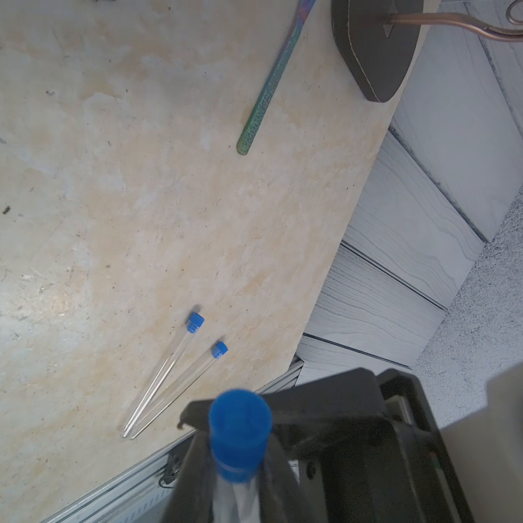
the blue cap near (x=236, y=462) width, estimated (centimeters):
1.4
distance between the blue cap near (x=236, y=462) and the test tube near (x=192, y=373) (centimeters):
34.5
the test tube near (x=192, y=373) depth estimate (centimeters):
40.4
